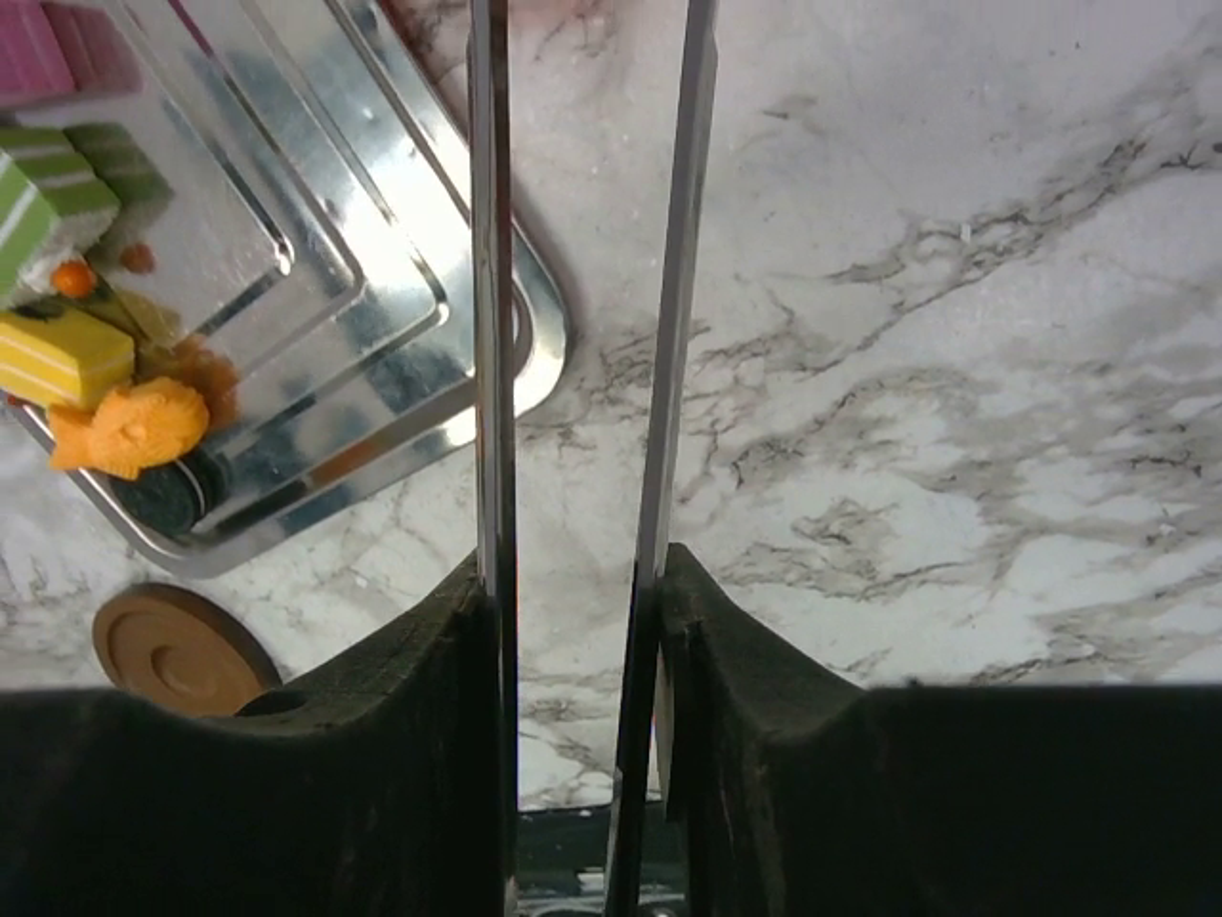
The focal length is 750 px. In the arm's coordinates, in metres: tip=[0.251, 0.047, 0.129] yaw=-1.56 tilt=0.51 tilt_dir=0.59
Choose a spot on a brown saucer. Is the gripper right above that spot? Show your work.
Brown saucer: at (167, 648)
Spot straight below the gripper: (687, 369)
Offset right in the image ≈ -0.270 m
Offset up in the image ≈ -0.182 m
Image right, in the arm's axes = (cos(yaw), sin(yaw)) = (cos(-1.56), sin(-1.56)) = (0.011, -1.000)
Image up, in the arm's axes = (-sin(yaw), cos(yaw)) = (1.000, 0.011)
Move = offset right · image right + offset up · image up = -0.270 · (0.011, -1.000) + (-0.182) · (1.000, 0.011) = (-0.185, 0.268) m
New position = tip + move = (0.251, 0.047) + (-0.185, 0.268) = (0.066, 0.315) m
Distance to move = √((-0.185)² + 0.268²) = 0.326 m
Lined up (within 0.02 m)? 0.326 ≥ 0.02, so no
